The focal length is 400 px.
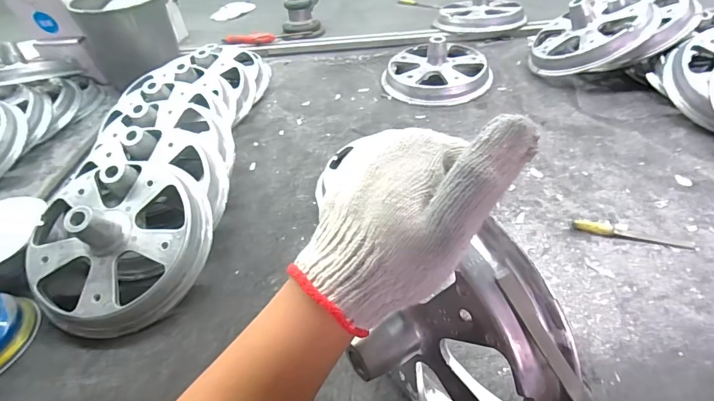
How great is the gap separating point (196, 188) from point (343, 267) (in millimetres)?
342

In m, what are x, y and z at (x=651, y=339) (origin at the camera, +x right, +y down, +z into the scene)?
(0.282, 0.133, 0.381)

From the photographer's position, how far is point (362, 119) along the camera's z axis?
706 mm

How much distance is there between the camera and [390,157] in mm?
218

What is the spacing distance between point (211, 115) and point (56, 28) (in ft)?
1.655

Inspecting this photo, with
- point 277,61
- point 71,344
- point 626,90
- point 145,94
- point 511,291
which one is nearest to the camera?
point 511,291

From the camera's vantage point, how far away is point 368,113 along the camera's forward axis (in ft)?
2.348

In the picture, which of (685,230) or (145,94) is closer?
(685,230)

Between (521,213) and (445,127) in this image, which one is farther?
(445,127)

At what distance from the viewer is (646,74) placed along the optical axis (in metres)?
0.671

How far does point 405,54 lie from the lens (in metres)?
0.788

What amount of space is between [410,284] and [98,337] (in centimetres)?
39.7

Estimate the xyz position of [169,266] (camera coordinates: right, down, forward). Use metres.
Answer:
(-0.204, 0.072, 0.434)

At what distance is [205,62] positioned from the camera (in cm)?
74.5

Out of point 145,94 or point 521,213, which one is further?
point 145,94

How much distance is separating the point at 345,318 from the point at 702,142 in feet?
2.097

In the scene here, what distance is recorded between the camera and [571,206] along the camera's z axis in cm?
51.3

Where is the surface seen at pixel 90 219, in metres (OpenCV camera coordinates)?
(-0.275, 0.020, 0.411)

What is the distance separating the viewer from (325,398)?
37.0cm

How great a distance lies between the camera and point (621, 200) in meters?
0.513

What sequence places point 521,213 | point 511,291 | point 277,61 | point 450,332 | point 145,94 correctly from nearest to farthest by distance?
point 511,291 → point 450,332 → point 521,213 → point 145,94 → point 277,61

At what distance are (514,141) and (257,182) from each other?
48.1 centimetres

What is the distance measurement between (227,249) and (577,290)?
41.5 centimetres
